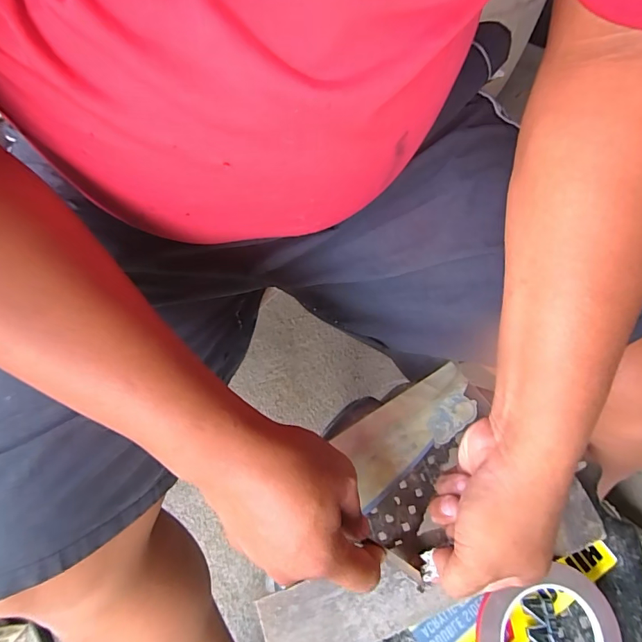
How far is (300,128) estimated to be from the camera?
23.1 cm

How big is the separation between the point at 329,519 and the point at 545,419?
14.6cm

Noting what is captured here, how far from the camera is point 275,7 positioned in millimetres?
203

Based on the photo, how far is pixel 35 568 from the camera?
0.993ft

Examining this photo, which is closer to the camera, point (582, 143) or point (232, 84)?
point (232, 84)

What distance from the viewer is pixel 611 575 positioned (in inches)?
14.26

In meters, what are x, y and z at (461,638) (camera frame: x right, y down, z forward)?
(0.113, 0.254, 0.338)

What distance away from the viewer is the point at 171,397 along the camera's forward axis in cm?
24.8

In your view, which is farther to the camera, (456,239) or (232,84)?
(456,239)

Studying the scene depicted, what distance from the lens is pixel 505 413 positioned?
0.276 metres

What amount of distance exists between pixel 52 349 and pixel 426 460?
319mm

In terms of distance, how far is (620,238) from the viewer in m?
0.231

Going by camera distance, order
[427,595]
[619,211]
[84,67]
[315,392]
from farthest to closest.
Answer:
[315,392], [427,595], [619,211], [84,67]

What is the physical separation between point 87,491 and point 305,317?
63.8 centimetres

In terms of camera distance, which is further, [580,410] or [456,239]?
[456,239]

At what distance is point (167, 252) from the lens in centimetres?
34.5

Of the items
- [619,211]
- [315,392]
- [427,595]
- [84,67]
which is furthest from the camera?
[315,392]

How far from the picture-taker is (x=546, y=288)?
0.836 ft

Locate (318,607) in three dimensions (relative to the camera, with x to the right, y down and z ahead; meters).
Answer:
(-0.002, 0.224, 0.332)

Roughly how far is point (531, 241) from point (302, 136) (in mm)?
154

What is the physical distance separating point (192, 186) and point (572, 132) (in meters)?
0.221

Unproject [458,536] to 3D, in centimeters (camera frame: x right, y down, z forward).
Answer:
(8.9, 14.0, 27.3)

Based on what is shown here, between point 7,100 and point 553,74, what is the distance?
1.049 feet
